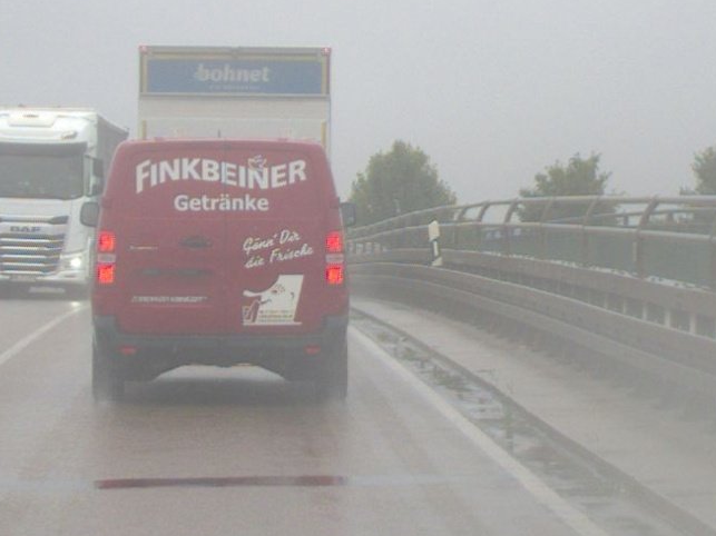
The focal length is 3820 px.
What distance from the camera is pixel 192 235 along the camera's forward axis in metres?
26.4

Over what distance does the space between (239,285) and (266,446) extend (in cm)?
115

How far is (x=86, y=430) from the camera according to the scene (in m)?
23.8

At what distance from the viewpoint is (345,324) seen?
26.5 m

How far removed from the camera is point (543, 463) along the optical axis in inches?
830

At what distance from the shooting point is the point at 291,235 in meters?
26.3

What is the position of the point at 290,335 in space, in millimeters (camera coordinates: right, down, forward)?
(-469, 461, 26350)

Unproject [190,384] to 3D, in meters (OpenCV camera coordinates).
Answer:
(-1.16, 0.80, 26.37)

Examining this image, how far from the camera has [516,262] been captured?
42.4 meters

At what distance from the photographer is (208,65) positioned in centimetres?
4964

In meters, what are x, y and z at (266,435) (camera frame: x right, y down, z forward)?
(-0.64, 1.15, 26.47)

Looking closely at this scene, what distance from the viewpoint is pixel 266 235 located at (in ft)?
86.4

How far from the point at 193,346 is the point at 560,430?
2954 millimetres

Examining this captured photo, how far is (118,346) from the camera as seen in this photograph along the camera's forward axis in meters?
26.3
